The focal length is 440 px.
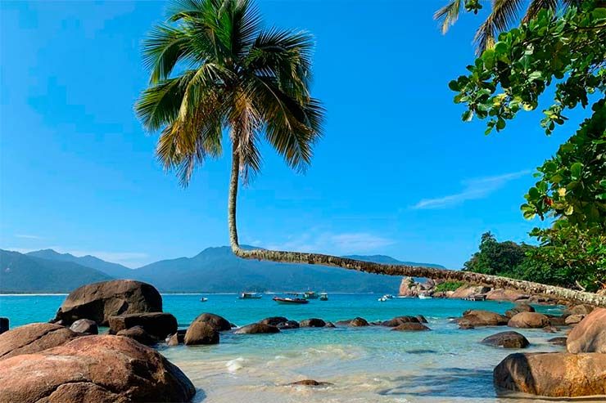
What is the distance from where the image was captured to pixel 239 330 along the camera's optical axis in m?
22.4

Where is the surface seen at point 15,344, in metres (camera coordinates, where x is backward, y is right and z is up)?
(-9.93, -6.50, -3.25)

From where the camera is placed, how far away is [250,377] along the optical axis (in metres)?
10.2

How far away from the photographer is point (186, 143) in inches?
390

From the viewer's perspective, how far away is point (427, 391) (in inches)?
332

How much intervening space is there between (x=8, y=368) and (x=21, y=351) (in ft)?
14.5

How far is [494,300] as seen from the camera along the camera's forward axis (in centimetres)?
7394

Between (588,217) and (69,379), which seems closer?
(588,217)

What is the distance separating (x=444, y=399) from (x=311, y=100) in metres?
6.99

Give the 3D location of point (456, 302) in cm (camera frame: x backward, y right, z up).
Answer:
(-7256, 2542, -1681)

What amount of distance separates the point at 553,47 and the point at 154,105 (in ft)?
27.7

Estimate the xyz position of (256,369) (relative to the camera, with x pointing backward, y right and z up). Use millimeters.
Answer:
(-11250, -1188, -4331)

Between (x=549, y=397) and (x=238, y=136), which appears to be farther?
(x=238, y=136)

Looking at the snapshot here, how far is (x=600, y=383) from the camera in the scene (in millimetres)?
7465

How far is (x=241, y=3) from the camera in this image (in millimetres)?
9664

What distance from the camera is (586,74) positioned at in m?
3.96

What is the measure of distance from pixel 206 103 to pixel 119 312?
59.1 feet

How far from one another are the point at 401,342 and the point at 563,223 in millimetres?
15025

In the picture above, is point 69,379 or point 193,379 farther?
point 193,379

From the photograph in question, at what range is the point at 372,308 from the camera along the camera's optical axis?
60875 mm

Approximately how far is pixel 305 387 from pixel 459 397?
2.88 metres

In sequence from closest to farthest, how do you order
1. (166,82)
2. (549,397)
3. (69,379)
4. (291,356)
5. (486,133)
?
(486,133), (69,379), (549,397), (166,82), (291,356)

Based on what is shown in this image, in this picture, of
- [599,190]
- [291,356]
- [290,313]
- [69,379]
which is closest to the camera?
[599,190]
